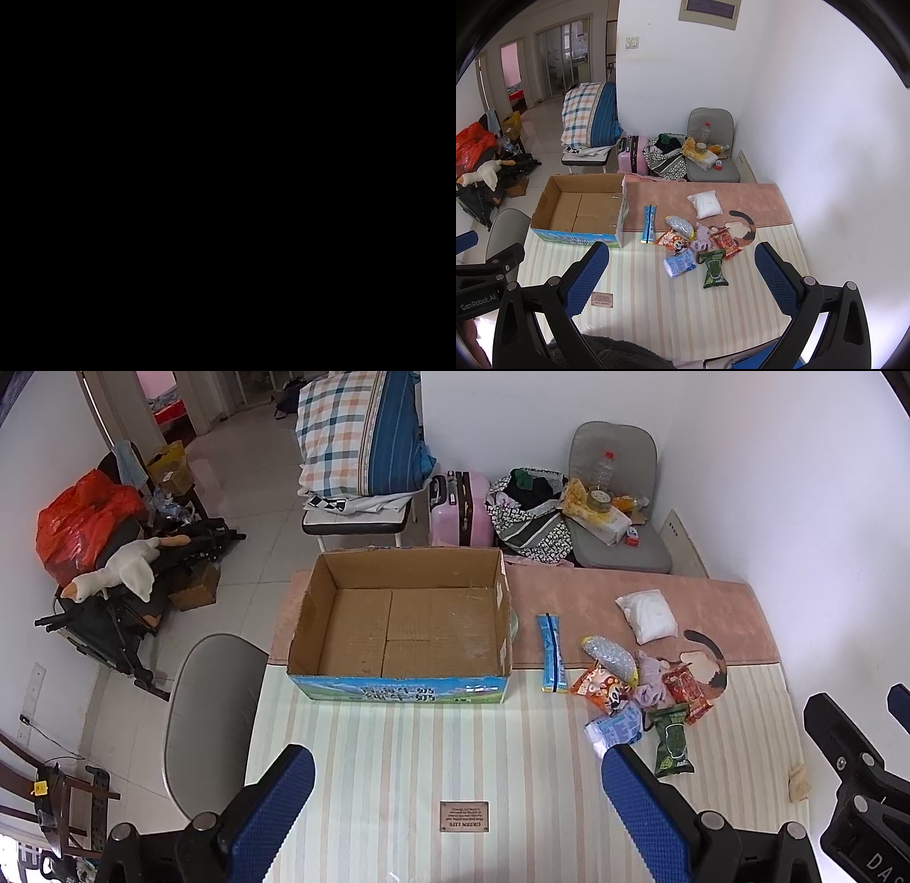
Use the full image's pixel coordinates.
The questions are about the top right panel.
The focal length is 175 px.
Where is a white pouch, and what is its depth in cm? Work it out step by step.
Location: (706, 204)
Endpoints: (702, 192), (707, 217)
Size in pixels = √((707 − 702)² + (217 − 192)²) = 25 px
Actual size ≈ 10.3 cm
Depth = focal length × actual size ÷ size in pixels = 175 × 10.3 ÷ 25 = 72.1 cm
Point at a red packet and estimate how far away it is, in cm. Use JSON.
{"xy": [725, 241], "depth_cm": 59.8}
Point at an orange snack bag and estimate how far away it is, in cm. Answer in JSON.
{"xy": [672, 241], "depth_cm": 56.7}
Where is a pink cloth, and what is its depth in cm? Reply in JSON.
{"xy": [740, 198], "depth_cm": 77.9}
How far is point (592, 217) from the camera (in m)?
0.617
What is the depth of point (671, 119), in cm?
133.8
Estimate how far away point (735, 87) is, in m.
1.112
